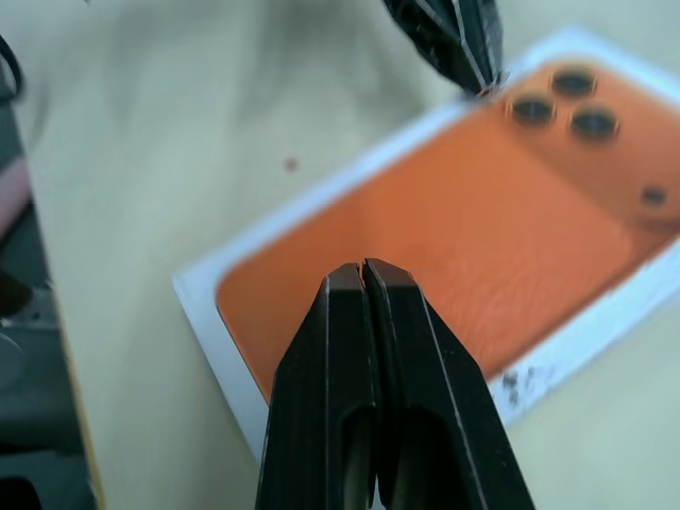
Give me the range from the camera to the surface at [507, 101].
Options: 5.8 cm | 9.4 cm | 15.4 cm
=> 15.4 cm
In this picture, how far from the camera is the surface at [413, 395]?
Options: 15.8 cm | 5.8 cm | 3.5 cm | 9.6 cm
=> 5.8 cm
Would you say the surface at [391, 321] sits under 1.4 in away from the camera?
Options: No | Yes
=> No
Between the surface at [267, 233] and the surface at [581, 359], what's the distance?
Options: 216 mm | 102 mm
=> 102 mm
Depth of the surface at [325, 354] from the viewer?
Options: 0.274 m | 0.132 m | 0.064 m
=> 0.064 m
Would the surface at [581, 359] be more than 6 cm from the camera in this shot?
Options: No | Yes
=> Yes
